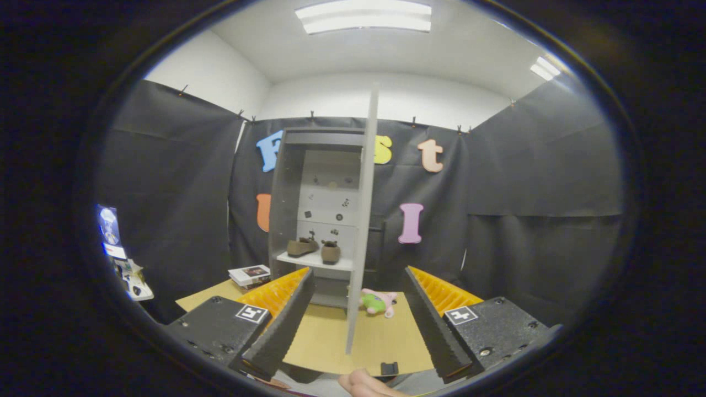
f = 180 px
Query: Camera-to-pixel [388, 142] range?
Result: 1277 mm or so.
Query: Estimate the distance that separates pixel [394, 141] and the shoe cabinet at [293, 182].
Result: Roughly 844 mm in a straight line.
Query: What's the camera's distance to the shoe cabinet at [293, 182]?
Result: 859 mm, roughly.
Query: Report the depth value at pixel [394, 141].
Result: Close to 1280 mm.
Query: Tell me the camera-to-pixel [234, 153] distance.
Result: Maybe 1180 mm.
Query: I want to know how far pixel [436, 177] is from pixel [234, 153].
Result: Roughly 1617 mm.
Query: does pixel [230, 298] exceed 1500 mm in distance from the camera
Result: No.
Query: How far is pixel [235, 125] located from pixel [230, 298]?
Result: That's roughly 1489 mm.
